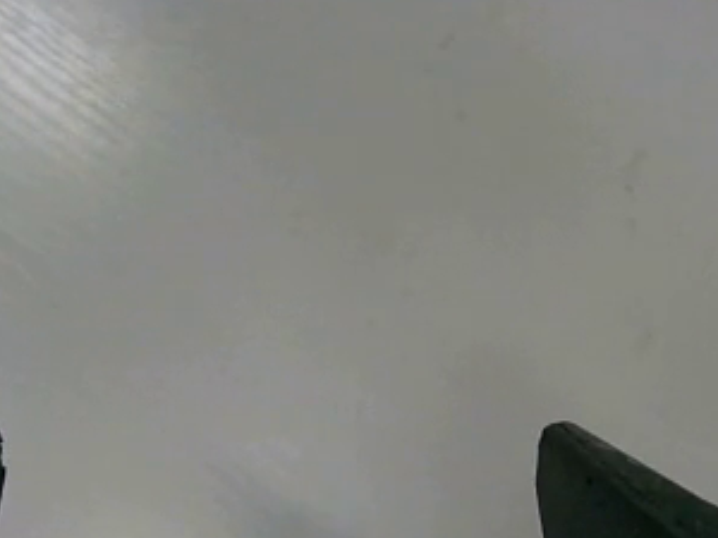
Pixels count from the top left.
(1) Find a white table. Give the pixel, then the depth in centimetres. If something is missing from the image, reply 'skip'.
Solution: (302, 41), 28.7 cm
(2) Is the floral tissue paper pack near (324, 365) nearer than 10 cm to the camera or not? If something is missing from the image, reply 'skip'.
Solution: skip
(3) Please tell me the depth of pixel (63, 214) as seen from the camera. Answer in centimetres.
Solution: 28.0 cm
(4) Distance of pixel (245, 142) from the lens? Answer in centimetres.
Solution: 28.6 cm
